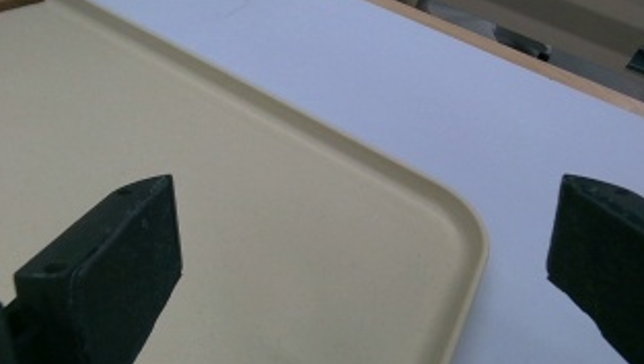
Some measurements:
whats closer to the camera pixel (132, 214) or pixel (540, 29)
pixel (132, 214)
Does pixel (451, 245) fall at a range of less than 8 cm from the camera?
no
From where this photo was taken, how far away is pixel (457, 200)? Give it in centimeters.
21.5 cm
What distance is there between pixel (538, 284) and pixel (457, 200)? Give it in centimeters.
5.2 cm
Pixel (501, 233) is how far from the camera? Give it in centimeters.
22.4 cm
